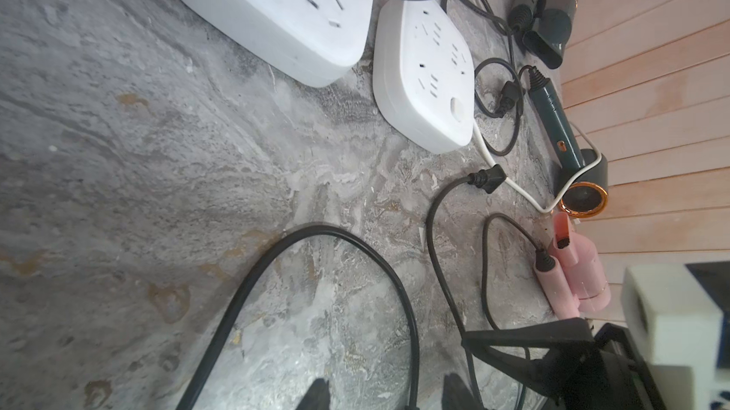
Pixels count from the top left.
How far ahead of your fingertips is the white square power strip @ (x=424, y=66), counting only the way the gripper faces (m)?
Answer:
0.162 m
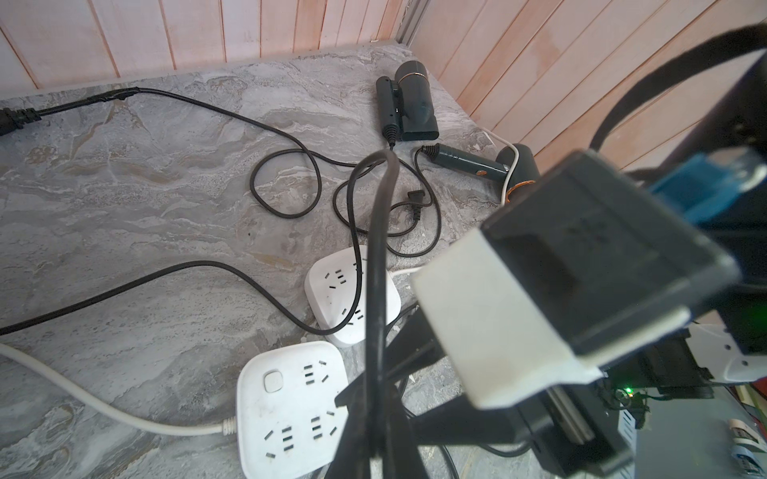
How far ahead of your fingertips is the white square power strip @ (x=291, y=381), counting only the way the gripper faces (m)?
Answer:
0.101 m
